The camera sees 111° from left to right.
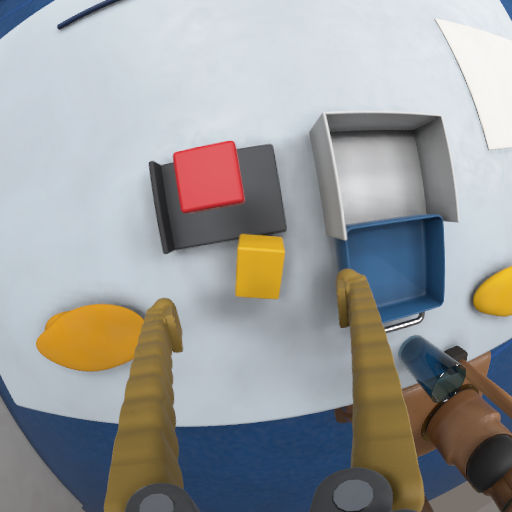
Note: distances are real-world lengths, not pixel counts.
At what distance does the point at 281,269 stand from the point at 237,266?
52 millimetres

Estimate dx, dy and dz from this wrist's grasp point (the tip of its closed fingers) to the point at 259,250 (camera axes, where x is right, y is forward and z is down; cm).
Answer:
(0.3, 7.2, -5.0)

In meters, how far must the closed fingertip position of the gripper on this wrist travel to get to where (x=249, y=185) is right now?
0.171

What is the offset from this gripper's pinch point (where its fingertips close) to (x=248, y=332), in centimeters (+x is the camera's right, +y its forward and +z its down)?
(-1.2, 15.4, 7.1)

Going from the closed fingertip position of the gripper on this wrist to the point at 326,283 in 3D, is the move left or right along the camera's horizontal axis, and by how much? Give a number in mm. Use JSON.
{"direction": "right", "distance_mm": 102}

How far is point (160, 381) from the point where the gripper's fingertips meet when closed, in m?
0.131

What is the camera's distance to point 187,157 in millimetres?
165

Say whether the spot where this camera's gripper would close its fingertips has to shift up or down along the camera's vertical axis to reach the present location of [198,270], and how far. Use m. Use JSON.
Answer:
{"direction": "up", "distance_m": 0.023}

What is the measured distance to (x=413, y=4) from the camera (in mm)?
288

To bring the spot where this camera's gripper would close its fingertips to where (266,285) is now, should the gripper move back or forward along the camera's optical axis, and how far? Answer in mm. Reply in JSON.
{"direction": "forward", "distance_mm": 92}

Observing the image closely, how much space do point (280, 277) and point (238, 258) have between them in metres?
0.056

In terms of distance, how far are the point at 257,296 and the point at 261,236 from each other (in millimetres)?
76

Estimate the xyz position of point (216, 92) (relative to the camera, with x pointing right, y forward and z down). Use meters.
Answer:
(-0.057, 0.328, -0.237)

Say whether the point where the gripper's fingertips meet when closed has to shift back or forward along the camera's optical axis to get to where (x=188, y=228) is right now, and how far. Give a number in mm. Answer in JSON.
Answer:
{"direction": "forward", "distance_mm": 111}

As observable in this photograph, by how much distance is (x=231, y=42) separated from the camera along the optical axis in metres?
0.313

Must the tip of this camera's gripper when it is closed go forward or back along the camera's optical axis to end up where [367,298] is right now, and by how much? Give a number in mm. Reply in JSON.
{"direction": "back", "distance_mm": 66}

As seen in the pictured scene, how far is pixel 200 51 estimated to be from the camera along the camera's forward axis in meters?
0.315

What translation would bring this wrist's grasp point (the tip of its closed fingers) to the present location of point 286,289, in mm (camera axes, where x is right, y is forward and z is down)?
(43, 144, 4)

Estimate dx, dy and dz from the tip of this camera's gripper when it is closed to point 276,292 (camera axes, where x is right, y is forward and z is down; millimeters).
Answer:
(25, 97, 1)

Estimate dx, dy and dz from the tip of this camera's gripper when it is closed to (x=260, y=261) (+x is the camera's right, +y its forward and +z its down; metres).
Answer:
(0.004, 0.078, -0.038)
